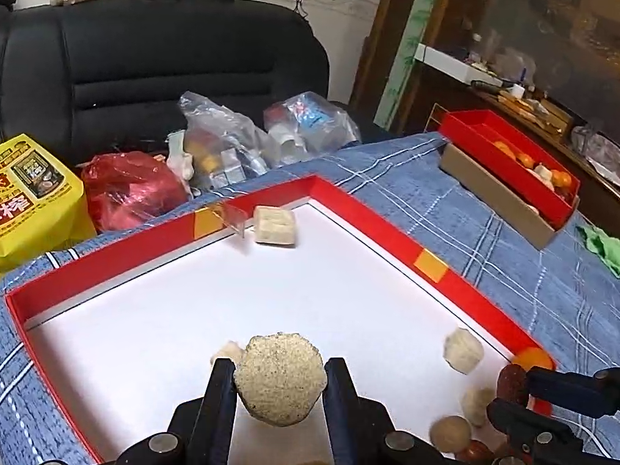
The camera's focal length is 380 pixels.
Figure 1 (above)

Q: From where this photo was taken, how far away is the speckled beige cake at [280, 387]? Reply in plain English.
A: Relative to the camera, the speckled beige cake at [280, 387] sits at a depth of 4.2 inches.
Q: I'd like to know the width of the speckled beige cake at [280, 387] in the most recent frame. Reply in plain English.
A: The estimated width of the speckled beige cake at [280, 387] in the most recent frame is 1.1 inches.
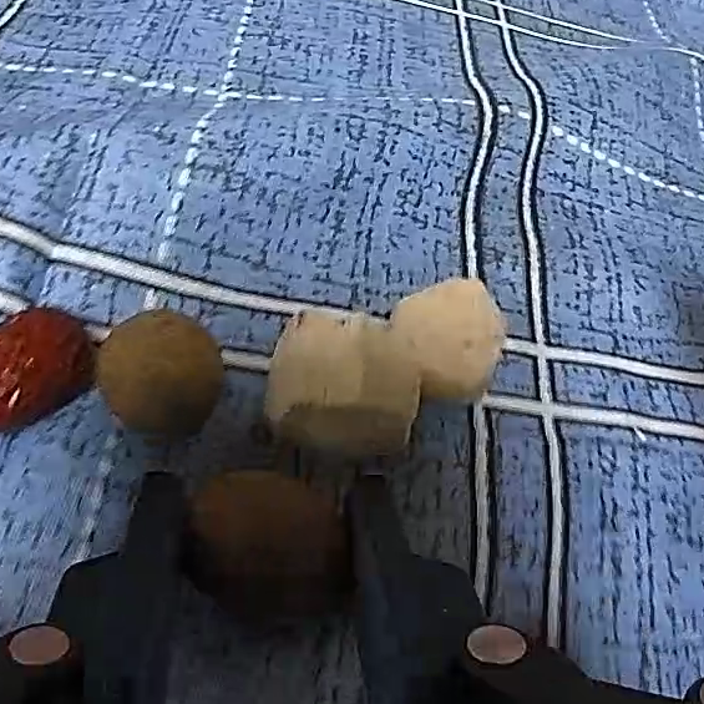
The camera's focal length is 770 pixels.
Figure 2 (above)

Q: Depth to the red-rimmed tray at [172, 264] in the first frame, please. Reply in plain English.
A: The red-rimmed tray at [172, 264] in the first frame appears at a camera distance of 9.0 inches.
